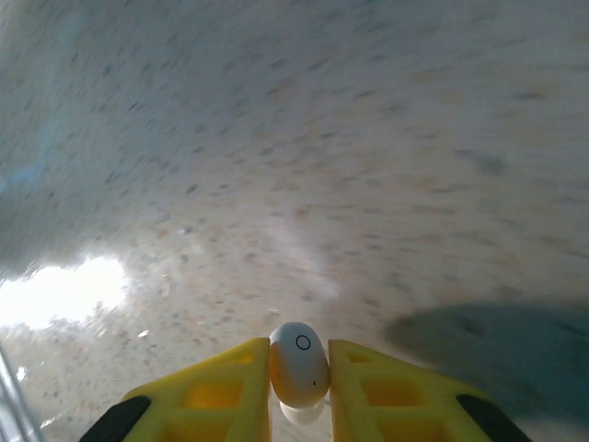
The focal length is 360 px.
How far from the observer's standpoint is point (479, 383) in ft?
0.283

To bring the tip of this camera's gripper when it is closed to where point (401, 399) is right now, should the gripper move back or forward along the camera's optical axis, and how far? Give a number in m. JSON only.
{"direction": "back", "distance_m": 0.021}

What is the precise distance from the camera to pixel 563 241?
0.250ft

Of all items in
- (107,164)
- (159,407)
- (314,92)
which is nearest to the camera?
(159,407)

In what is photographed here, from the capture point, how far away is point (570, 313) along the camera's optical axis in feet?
0.250

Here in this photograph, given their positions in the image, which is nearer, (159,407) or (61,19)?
(159,407)

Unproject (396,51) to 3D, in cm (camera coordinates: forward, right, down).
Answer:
(9.2, 2.6, -4.5)

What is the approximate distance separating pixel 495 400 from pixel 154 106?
0.147 m

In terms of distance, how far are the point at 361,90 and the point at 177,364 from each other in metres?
0.121

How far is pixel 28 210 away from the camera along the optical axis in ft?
0.653

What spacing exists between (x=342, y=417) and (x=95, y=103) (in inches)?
6.48

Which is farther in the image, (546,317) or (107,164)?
(107,164)

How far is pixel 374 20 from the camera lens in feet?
0.309

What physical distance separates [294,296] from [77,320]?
0.131 metres

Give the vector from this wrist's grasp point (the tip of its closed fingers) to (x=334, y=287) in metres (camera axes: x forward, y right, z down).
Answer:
(0.012, 0.010, -0.016)

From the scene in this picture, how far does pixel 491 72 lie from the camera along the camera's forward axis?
8.1 cm

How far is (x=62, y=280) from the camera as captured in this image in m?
0.185

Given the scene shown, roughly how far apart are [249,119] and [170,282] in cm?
7.1

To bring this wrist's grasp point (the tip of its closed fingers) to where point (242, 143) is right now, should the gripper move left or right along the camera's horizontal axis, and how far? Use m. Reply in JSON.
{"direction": "left", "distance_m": 0.019}

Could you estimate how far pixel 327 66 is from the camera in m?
0.102

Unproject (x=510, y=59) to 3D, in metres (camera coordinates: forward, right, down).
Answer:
(0.079, 0.048, -0.037)

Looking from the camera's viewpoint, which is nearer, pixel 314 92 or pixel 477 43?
pixel 477 43

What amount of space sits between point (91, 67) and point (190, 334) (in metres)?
0.126

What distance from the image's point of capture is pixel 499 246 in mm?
82

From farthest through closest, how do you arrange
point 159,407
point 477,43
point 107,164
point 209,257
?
point 107,164
point 209,257
point 477,43
point 159,407

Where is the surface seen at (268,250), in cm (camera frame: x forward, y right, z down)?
(11.6, -0.9, 0.8)

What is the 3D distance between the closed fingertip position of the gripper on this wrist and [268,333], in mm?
27
